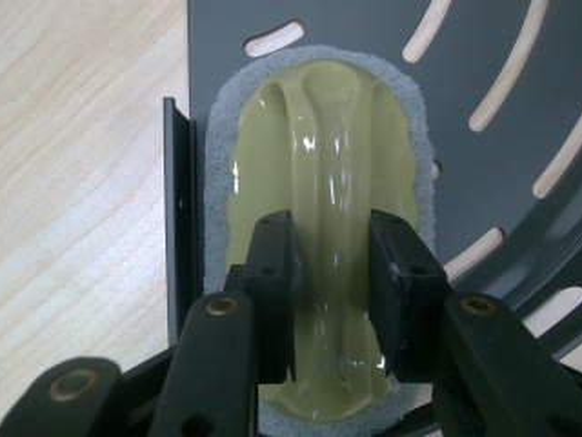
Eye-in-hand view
The spot at pixel x=148, y=232 — depth? 0.162 meters
I'm trying to tell which is farther from the camera, the spot at pixel x=204, y=325 or the spot at pixel x=504, y=17. The spot at pixel x=504, y=17
Estimate the camera's range to the spot at pixel x=93, y=297. 0.163 meters
How far is the spot at pixel x=548, y=304 from me, looking through this camera? 0.173 meters
does the spot at pixel x=550, y=239 sit further than 0.3 meters away from the lens No
Range to the spot at pixel x=108, y=95? 0.158 meters
